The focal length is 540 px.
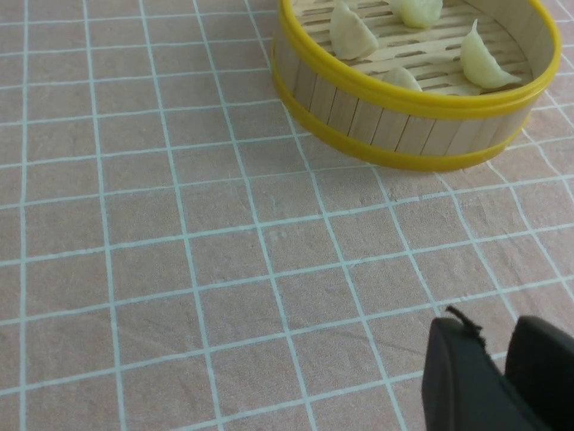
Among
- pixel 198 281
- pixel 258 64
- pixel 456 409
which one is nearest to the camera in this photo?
pixel 456 409

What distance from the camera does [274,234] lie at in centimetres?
35.7

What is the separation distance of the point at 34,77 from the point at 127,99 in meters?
0.074

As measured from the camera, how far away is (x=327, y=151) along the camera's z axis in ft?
1.339

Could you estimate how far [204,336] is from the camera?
308 mm

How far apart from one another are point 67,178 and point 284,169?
14.9cm

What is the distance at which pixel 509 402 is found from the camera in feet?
0.287

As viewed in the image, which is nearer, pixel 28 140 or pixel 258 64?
pixel 28 140

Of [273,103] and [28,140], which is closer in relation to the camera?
[28,140]

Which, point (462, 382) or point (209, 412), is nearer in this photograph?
point (462, 382)

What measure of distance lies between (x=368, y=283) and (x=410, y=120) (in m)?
0.116

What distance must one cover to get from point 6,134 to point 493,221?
0.349 meters

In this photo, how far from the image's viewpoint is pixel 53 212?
0.344 m

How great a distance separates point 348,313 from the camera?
0.329 meters

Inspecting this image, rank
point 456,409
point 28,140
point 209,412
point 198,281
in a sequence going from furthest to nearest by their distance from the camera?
point 28,140 → point 198,281 → point 209,412 → point 456,409

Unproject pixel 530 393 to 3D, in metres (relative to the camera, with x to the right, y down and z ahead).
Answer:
(0.046, 0.034, 0.103)

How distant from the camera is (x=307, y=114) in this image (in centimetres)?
41.0

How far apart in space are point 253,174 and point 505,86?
8.25 inches

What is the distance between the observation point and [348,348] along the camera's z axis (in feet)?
1.033

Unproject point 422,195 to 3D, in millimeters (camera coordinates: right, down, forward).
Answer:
(98, -14, 393)

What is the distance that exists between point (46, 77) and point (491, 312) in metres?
0.364

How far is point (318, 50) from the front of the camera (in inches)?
14.74

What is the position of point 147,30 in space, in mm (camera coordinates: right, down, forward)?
(-120, -159, 468)
